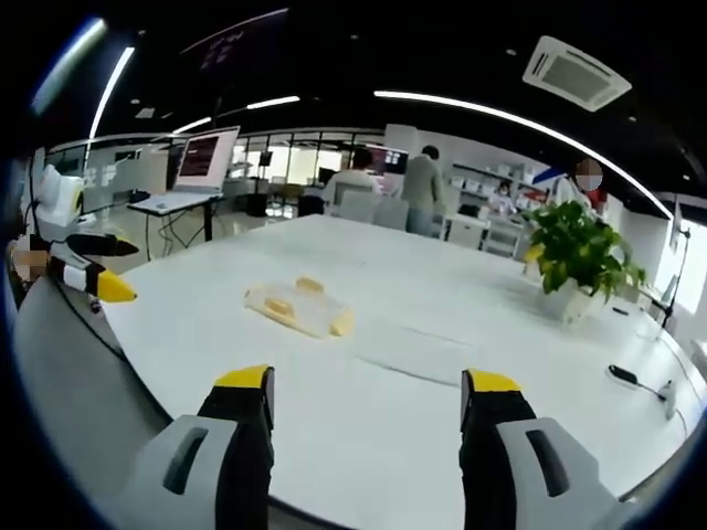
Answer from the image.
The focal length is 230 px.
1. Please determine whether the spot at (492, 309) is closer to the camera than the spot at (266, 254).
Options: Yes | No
Yes
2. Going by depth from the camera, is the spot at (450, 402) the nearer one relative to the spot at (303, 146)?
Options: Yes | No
Yes
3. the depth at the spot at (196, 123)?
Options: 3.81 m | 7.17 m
3.81 m
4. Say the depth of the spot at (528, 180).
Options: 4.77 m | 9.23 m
4.77 m
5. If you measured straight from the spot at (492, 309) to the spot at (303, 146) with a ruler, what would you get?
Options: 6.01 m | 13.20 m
6.01 m
